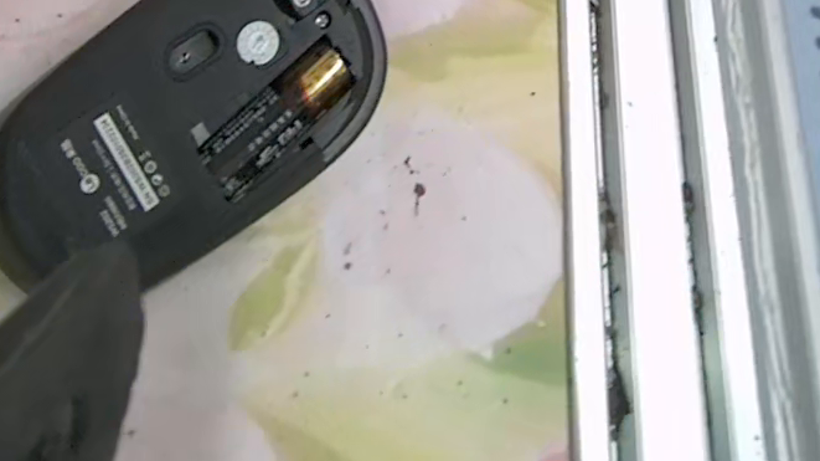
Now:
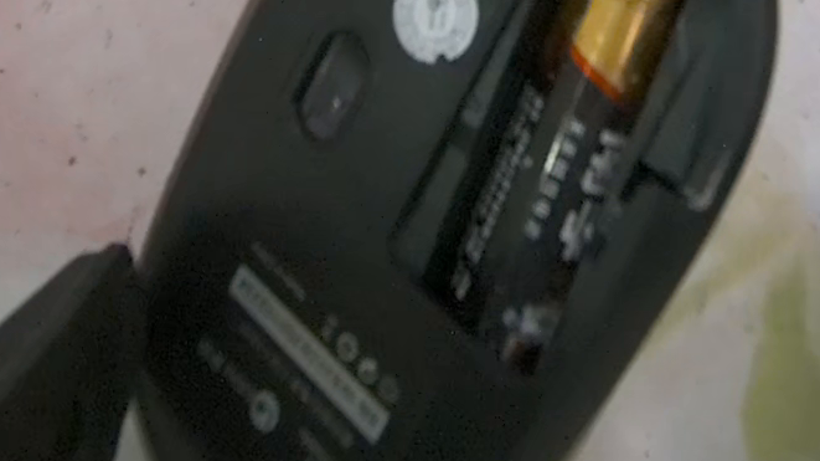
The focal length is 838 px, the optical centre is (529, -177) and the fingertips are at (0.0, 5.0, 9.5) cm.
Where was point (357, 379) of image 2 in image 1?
[149, 182]
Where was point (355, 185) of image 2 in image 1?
[187, 101]
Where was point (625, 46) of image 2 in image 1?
[321, 89]
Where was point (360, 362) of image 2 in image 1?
[154, 175]
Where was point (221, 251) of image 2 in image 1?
[99, 103]
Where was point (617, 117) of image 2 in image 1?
[304, 116]
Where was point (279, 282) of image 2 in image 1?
[125, 128]
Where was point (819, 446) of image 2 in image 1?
[263, 326]
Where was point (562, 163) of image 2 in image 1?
[277, 126]
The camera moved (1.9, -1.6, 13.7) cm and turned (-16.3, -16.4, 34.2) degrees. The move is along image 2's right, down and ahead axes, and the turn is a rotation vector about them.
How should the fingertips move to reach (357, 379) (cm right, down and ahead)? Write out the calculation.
Match in image 1: (149, 182)
Lens distortion: small
Corrected for the turn = (149, 182) rotated by (16.3, 16.4, -34.2) degrees = (582, -12)
Parallax in y = -12 - 379 = -391 px
Pixels from centre = -12 - (-177) = 165 px
Depth = (focal length * move down - pixels from centre * move ahead) / parallax = (838 * (-1.6) - 165 * 13.7) / (-391) = (-1340.8 - 2260.5) / (-391) = -3601.3 / (-391) = 9.2 cm
Right of the camera: about -1.9 cm
Down from the camera: about 5.7 cm
From the fingertips = (right, down, depth) - fingertips = (-1.9, 5.7, 9.2) - (0.0, 5.0, 9.5) = (-1.9, 0.7, -0.3) cm
If I closed now, would that point be between the fingertips? yes
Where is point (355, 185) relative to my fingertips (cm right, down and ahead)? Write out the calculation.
Match in image 1: (187, 101)
Lens distortion: small
Corrected for the turn = (187, 101) rotated by (16.3, 16.4, -34.2) degrees = (568, -82)
Parallax in y = -82 - 185 = -267 px
Pixels from centre = -82 - (-177) = 95 px
Depth = (focal length * move down - pixels from centre * move ahead) / parallax = (838 * (-1.6) - 95 * 13.7) / (-267) = (-1340.8 - 1301.5) / (-267) = -2642.3 / (-267) = 9.9 cm
Right of the camera: about -2.1 cm
Down from the camera: about 4.0 cm
From the fingertips = (right, down, depth) - fingertips = (-2.1, 4.0, 9.9) - (0.0, 5.0, 9.5) = (-2.1, -1.0, 0.4) cm
If I closed now, would that point be between the fingertips? maybe
